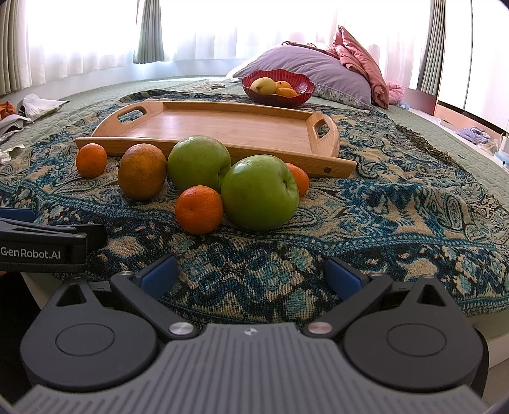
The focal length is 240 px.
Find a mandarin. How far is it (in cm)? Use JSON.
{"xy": [199, 209], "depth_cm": 16.0}
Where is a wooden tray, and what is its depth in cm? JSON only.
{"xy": [223, 127], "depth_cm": 36.8}
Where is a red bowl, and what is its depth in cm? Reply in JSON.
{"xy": [277, 86], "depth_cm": 64.9}
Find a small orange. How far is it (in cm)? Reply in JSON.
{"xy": [91, 159], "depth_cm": 21.6}
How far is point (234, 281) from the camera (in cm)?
14.1
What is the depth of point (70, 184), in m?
0.210
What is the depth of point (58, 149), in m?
0.301
